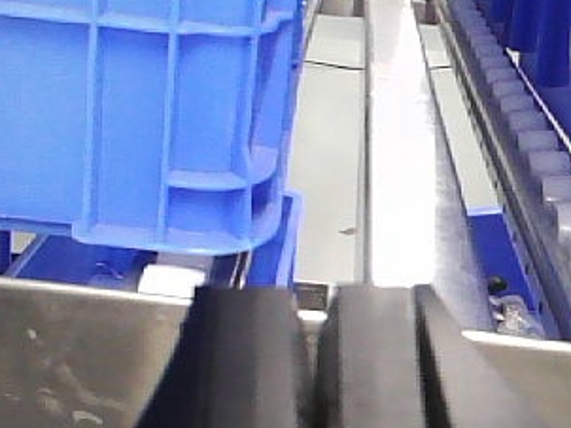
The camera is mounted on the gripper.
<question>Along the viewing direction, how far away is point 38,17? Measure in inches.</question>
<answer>11.7 inches.</answer>
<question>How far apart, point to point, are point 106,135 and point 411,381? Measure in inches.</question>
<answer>9.6 inches.</answer>
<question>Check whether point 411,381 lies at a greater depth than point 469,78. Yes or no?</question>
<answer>No.</answer>
